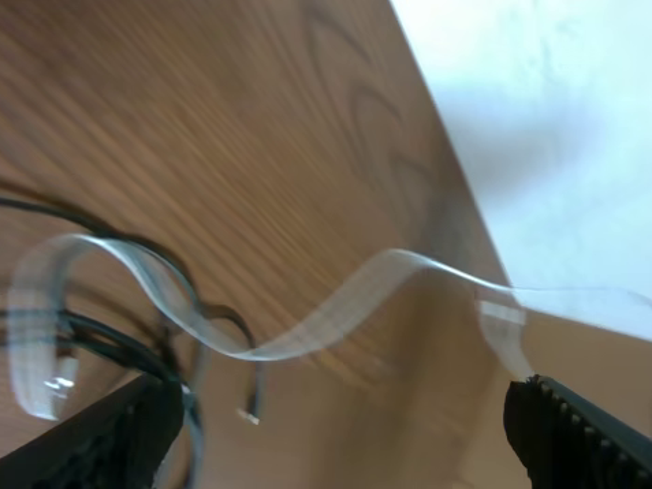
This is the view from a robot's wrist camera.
1. Depth estimate for the spot at pixel (533,111), please. Answer in inches. Roughly is fine.
approx. 19 inches
2. Estimate how far the spot at pixel (533,111) lies from the spot at pixel (267,257) in the physical scene. Answer in inches. Roughly is fine.
approx. 13 inches
3. How far into the scene is the spot at pixel (178,150), counting from the camera, in inches? Roughly is fine.
approx. 12 inches
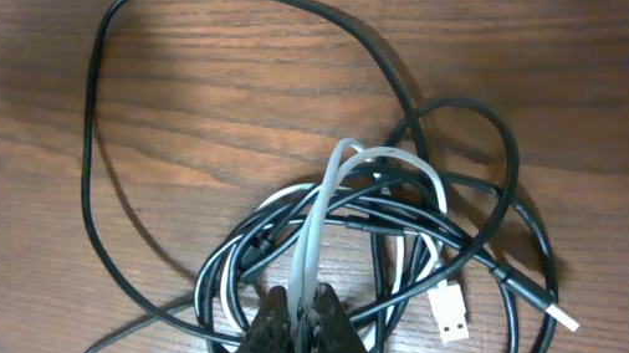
4. Depth estimate for the spot at pixel (341,88), please. Answer in inches. Roughly is fine.
approx. 8 inches
5. Estimate how far the spot at pixel (404,82) lies from the spot at pixel (275,189) in the physical scene. Answer in inches. Roughly is fine.
approx. 3 inches
6. How far into the scene is the spot at pixel (275,189), counting from the camera, in inches? Roughly is fine.
approx. 8 inches
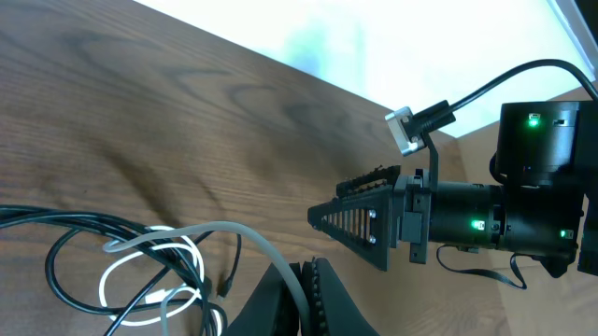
7. Depth estimate for the spot at pixel (579,56), please. Answer in inches. Roughly is fine.
approx. 26 inches
8. Estimate how far the spot at pixel (85,61) lies from the spot at pixel (492,103) in the physical scene. Answer in inches. Roughly is fine.
approx. 35 inches
9. How far into the scene is the spot at pixel (35,226), counting from the camera, in inches? Roughly is fine.
approx. 11 inches
